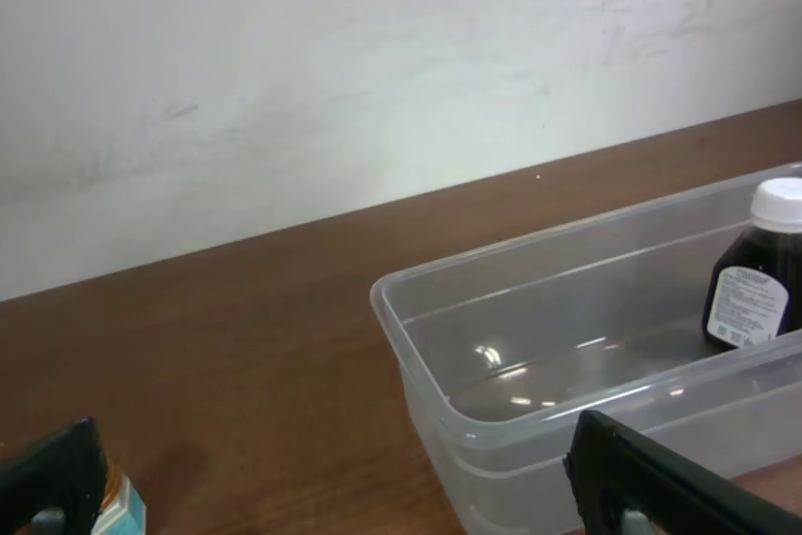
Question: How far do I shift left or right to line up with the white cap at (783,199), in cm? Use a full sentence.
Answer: The lateral offset of the white cap at (783,199) from the gripper fingertips is 23.9 centimetres right.

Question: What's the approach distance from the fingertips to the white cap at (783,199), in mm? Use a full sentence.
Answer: The forward offset of the white cap at (783,199) from the gripper's fingertips along the gripper's pointing direction is 178 millimetres.

